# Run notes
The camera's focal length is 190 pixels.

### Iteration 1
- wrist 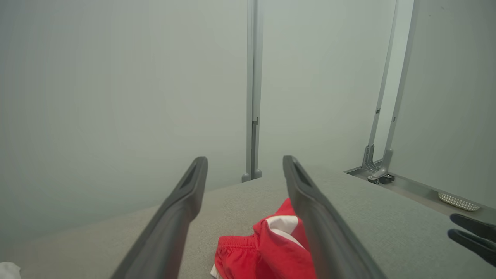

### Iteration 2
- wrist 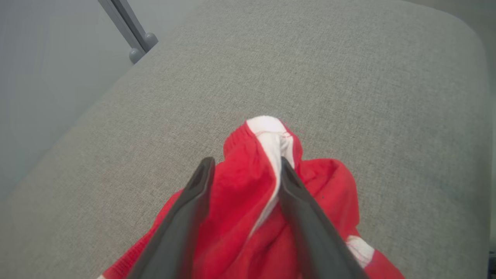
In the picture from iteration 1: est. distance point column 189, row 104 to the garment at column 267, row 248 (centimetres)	60.0
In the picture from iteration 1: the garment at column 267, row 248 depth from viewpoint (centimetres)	19.0
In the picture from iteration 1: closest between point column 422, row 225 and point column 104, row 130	point column 422, row 225
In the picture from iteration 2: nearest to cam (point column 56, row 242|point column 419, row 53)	point column 56, row 242
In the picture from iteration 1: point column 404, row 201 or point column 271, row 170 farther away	point column 271, row 170
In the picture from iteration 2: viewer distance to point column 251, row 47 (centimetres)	26.6
